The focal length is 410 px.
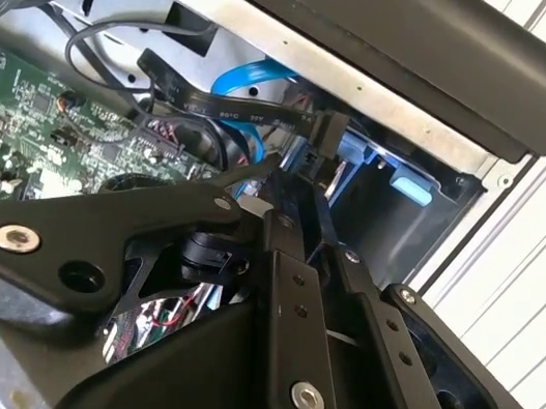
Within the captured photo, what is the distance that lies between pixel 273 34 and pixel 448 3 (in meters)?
0.056

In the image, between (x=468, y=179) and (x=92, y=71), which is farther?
(x=92, y=71)

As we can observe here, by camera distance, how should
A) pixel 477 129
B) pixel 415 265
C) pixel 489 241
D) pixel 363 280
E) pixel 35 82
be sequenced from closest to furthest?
pixel 363 280 < pixel 477 129 < pixel 415 265 < pixel 35 82 < pixel 489 241

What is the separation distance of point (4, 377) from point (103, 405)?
2.0 centimetres

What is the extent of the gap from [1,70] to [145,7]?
16.9 cm

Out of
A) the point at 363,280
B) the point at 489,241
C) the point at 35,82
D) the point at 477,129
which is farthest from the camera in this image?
the point at 489,241

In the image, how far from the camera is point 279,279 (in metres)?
0.093

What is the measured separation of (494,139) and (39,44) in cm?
31.0

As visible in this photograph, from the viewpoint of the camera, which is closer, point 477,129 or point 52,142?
point 477,129

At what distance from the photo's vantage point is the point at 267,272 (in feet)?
0.316

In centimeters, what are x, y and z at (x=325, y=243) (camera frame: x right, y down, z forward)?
(1.7, 1.2, 12.9)

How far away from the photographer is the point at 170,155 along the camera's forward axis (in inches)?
12.06

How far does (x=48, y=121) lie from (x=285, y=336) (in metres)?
0.302

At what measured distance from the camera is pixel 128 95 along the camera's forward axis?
0.298 m

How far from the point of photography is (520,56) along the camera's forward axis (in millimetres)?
132

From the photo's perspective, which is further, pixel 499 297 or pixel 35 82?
pixel 499 297

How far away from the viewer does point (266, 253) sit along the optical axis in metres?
0.105

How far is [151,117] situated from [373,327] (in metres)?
0.246

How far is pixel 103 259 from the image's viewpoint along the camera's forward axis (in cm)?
7.7

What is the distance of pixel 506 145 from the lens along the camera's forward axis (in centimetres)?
13.8

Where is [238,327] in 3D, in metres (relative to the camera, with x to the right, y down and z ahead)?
(-0.007, 0.026, 0.084)

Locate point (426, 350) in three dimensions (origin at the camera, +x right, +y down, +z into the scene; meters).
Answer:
(0.041, 0.039, 0.106)

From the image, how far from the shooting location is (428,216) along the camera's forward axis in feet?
0.593
